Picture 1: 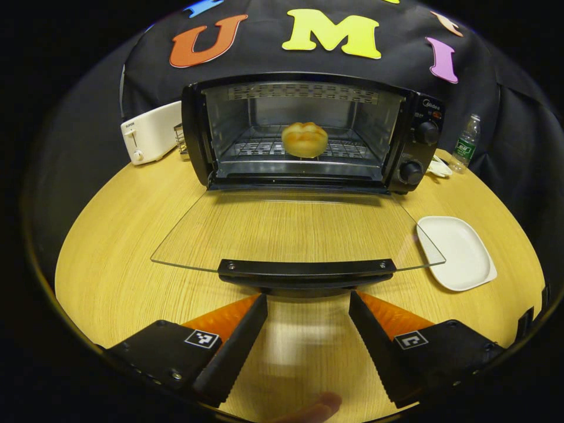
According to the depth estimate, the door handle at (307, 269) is 128 millimeters from the camera.
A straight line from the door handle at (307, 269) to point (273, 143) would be 264 millimeters long.
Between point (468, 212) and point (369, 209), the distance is 218 millimeters.
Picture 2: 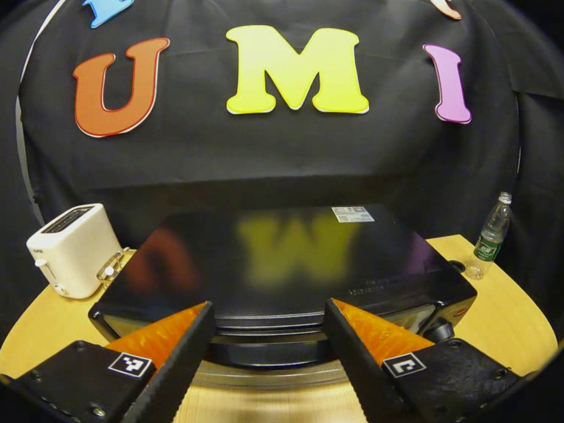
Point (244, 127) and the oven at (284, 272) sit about 404 millimeters from each other.
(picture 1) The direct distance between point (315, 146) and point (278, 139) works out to 161 millimeters.
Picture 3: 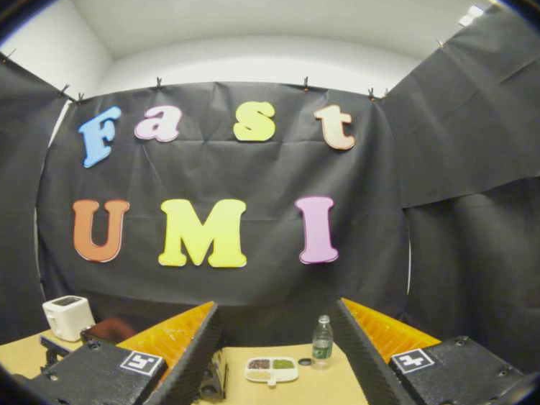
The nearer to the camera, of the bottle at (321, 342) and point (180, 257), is the bottle at (321, 342).
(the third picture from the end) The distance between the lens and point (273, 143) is 315 millimeters.
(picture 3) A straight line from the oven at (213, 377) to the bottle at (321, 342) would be 340 millimeters long.
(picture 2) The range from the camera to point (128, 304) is 135 millimeters.
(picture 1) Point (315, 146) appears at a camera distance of 236 millimeters.
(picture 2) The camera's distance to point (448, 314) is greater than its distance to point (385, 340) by 50 millimeters.
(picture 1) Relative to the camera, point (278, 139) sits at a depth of 369 millimeters.
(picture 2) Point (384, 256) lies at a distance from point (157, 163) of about 503 millimeters.
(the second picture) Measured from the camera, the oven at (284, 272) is 182 millimeters away.
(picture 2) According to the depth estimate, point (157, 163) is 479 millimeters from the camera.
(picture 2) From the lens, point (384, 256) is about 197 millimeters away.
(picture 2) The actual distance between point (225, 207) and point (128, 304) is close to 401 millimeters.
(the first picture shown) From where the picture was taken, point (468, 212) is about 219 millimeters away.
